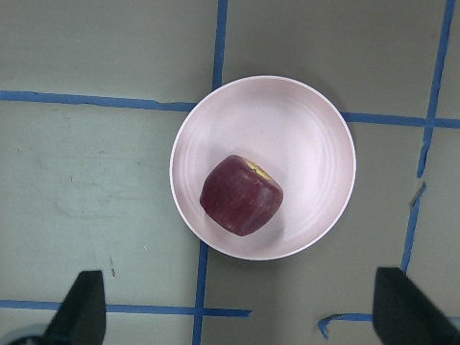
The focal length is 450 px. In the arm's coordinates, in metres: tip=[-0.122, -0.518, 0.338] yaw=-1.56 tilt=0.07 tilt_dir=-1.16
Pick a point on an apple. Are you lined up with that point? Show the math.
Apple: pixel (241, 197)
Going straight down, the gripper lands at: (202, 154)
Gap right in the picture ≈ 0.033 m
Gap up in the picture ≈ -0.031 m
Picture right, in the arm's axes = (cos(yaw), sin(yaw)) = (cos(-1.56), sin(-1.56)) = (0.011, -1.000)
Picture up, in the arm's axes = (-sin(yaw), cos(yaw)) = (1.000, 0.011)
Move = gap right × picture right + gap up × picture up = 0.033 × (0.011, -1.000) + (-0.031) × (1.000, 0.011) = (-0.031, -0.033) m
Goal = tip + move = (-0.122, -0.518) + (-0.031, -0.033) = (-0.153, -0.551) m
Distance to move = √((-0.031)² + (-0.033)²) = 0.045 m
Lined up (within 0.02 m)? 0.045 ≥ 0.02, so no
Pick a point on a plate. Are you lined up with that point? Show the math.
Plate: pixel (276, 121)
Going straight down, the gripper lands at: (202, 154)
Gap right in the picture ≈ 0.079 m
Gap up in the picture ≈ 0.033 m
Picture right, in the arm's axes = (cos(yaw), sin(yaw)) = (cos(-1.56), sin(-1.56)) = (0.011, -1.000)
Picture up, in the arm's axes = (-sin(yaw), cos(yaw)) = (1.000, 0.011)
Move = gap right × picture right + gap up × picture up = 0.079 × (0.011, -1.000) + 0.033 × (1.000, 0.011) = (0.034, -0.079) m
Goal = tip + move = (-0.122, -0.518) + (0.034, -0.079) = (-0.088, -0.597) m
Distance to move = √(0.034² + (-0.079)²) = 0.086 m
Lined up (within 0.02 m)? 0.086 ≥ 0.02, so no
